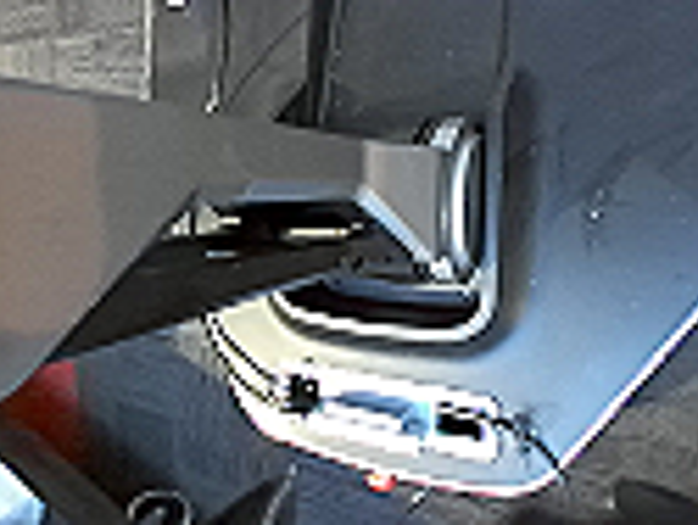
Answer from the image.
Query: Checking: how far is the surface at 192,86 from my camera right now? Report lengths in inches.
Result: Depth: 22.2 inches.
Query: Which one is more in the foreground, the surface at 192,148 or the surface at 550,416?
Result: Should be the surface at 192,148.
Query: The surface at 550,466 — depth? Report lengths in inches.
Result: Maybe 15.1 inches.
